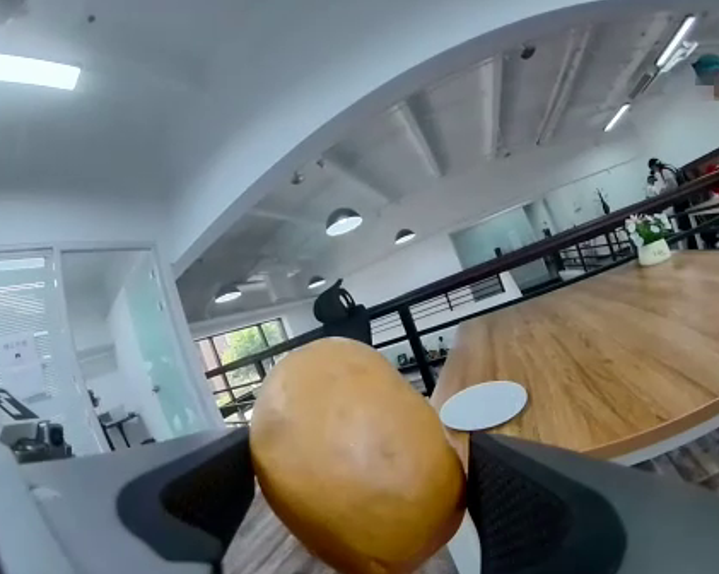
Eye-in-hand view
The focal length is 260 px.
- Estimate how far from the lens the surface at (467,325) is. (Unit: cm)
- 109.6 centimeters
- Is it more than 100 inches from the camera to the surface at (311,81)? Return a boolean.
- False
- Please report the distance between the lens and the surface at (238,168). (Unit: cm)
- 185.8 centimeters
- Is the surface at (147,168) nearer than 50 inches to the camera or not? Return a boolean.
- False
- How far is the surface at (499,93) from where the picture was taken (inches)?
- 133.7 inches
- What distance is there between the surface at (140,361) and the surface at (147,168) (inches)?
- 89.2 inches
